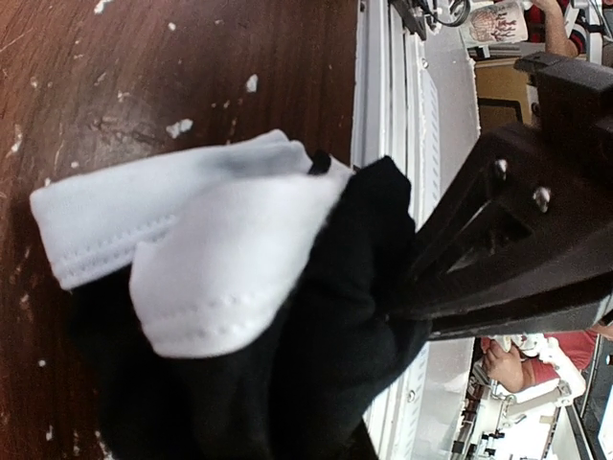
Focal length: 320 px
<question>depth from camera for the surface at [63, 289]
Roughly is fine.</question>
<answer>5 centimeters</answer>
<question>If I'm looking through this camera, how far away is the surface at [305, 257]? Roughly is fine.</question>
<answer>8 centimeters</answer>
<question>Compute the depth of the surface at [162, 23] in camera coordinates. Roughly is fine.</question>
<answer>7 centimeters</answer>
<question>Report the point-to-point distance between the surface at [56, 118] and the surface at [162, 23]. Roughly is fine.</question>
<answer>4 centimeters</answer>
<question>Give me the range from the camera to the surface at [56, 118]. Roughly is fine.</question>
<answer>5 centimeters</answer>
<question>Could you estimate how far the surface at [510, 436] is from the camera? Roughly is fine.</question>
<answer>239 centimeters</answer>
